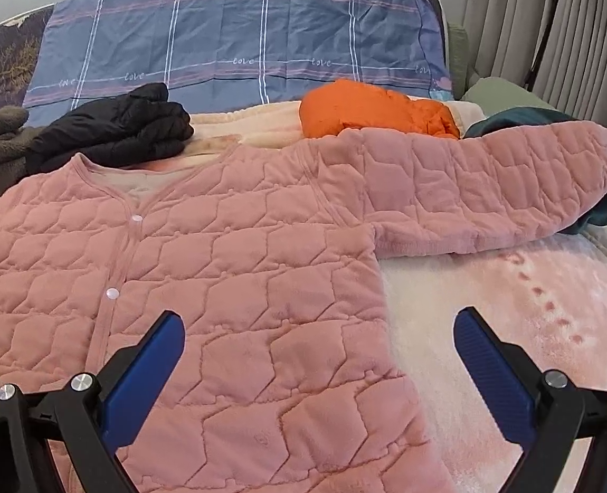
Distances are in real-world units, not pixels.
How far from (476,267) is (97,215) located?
406 mm

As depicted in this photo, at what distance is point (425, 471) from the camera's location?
0.146 m

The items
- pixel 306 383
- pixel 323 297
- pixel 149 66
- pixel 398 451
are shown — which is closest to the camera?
pixel 398 451

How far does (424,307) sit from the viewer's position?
261 mm

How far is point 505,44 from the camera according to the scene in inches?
37.50

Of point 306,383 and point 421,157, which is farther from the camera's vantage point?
point 421,157

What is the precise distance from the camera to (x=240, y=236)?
0.300 metres

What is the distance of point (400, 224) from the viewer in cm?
29.4

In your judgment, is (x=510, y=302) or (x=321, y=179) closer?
(x=510, y=302)

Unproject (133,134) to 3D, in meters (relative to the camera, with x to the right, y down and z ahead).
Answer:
(-0.251, -0.157, 0.409)

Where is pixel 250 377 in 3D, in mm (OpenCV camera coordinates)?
(-36, 87, 202)

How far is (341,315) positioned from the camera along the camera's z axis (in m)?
0.235

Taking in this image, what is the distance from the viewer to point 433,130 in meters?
0.412

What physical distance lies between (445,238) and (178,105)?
1.689 feet

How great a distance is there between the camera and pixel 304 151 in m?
0.365

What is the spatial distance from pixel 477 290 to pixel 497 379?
0.736 ft

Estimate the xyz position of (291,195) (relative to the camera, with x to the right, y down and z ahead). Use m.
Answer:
(-0.013, -0.053, 0.335)

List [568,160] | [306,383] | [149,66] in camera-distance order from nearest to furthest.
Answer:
1. [306,383]
2. [568,160]
3. [149,66]

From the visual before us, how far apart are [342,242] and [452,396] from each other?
15.8cm

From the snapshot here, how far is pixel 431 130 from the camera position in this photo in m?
0.413

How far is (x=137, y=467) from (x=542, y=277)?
38.1cm

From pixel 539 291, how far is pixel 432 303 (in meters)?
0.119
